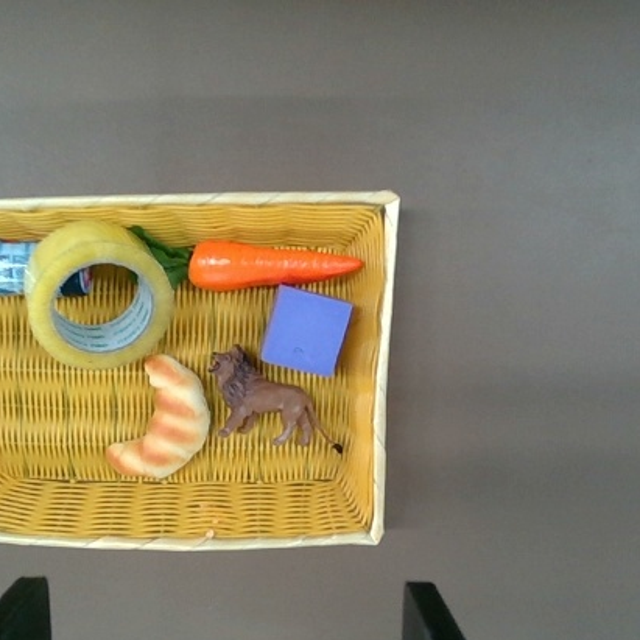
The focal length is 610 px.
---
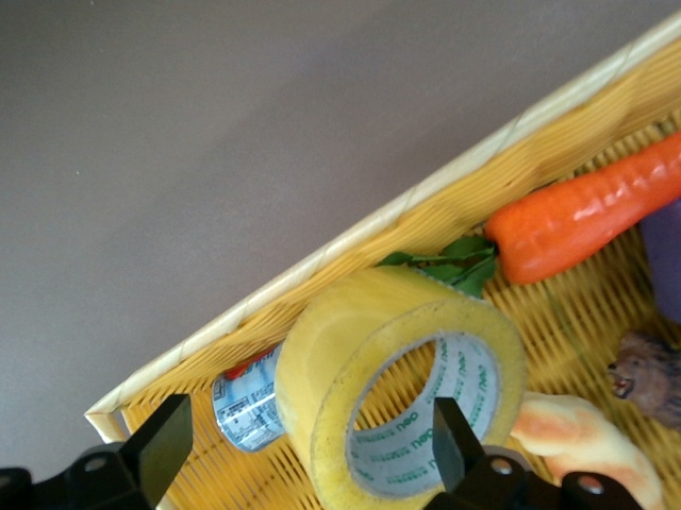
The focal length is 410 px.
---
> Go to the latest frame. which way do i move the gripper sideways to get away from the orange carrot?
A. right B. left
B. left
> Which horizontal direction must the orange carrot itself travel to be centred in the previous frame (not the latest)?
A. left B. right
B. right
